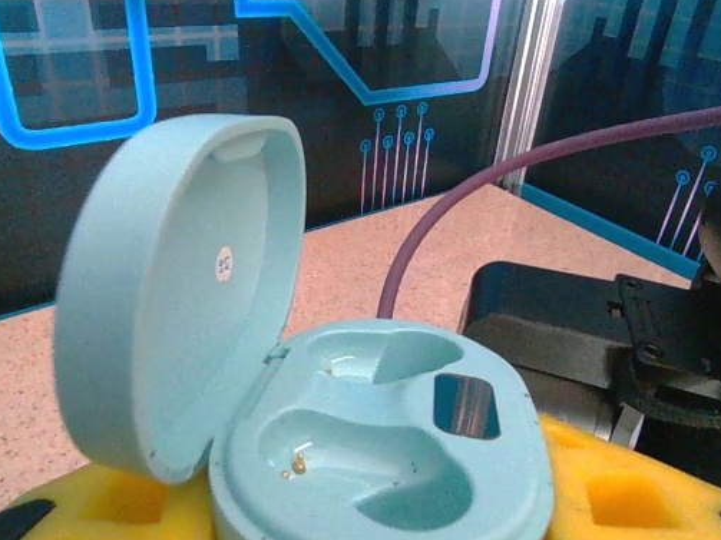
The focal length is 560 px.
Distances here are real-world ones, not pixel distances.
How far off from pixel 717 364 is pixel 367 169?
0.605 m

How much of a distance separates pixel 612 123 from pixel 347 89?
14.50 inches

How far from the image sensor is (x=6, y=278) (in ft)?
1.723

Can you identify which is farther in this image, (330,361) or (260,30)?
(260,30)

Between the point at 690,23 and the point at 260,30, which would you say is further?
the point at 690,23

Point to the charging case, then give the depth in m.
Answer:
[384,466], 0.068 m

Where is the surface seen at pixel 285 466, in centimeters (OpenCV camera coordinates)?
(-0.9, 2.3, 6.7)

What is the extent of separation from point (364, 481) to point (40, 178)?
53.4 centimetres

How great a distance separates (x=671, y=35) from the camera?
64.5cm

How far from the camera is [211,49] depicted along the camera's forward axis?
0.537 meters

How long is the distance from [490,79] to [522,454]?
0.800 meters

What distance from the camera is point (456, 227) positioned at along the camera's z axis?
0.723 m

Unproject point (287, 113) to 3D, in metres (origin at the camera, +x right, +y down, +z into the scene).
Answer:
(-0.082, -0.176, 0.621)

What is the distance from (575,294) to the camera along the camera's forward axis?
18.1 centimetres

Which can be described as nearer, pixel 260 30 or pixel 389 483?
pixel 389 483

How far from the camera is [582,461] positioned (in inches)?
2.73

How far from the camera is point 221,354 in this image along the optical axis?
84mm

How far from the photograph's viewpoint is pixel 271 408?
7.0 cm
